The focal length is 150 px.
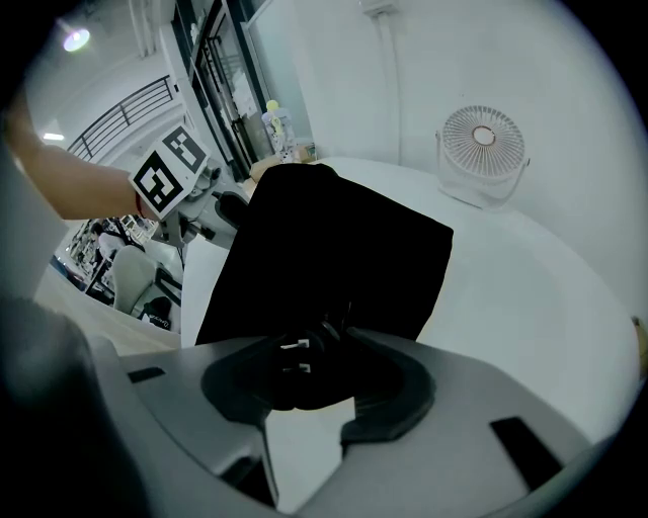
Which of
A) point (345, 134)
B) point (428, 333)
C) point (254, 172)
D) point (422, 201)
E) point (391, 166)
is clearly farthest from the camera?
point (254, 172)

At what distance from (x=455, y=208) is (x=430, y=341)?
234 millimetres

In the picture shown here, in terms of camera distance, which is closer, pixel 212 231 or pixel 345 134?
pixel 212 231

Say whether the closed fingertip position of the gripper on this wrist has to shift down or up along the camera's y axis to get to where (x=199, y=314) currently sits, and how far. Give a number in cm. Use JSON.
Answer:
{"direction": "down", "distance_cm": 3.0}

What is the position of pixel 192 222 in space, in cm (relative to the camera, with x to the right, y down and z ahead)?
(-15.2, -3.9, 14.7)

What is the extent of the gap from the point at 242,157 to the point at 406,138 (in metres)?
2.63

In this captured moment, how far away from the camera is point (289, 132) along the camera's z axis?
38.5 cm

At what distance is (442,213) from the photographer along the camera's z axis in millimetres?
209

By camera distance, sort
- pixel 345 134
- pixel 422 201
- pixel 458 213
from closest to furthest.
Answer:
1. pixel 458 213
2. pixel 422 201
3. pixel 345 134

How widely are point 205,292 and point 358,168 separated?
1.571 ft

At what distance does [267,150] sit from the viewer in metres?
1.49

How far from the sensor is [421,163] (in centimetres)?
36.6

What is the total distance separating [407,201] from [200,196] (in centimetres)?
31.8

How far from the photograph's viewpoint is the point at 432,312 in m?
0.13

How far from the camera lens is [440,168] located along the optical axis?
0.776ft

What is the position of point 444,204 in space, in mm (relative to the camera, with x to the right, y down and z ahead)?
(221, -91, 225)

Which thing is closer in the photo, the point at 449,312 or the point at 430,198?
the point at 449,312

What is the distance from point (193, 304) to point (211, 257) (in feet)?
0.35

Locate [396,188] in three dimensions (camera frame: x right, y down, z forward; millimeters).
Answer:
(156, -141, 289)

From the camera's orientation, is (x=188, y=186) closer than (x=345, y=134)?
Yes

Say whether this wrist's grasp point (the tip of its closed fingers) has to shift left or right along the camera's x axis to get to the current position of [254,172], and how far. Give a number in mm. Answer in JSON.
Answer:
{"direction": "left", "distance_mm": 274}

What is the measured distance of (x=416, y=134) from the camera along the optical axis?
32.1 centimetres

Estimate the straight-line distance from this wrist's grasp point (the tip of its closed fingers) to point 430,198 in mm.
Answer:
300

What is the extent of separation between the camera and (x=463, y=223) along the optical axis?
0.19m

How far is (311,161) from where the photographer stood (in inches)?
24.05

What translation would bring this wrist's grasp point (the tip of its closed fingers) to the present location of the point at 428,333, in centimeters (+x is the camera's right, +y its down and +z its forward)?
(10.4, 1.8, 0.7)

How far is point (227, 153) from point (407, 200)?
3873 millimetres
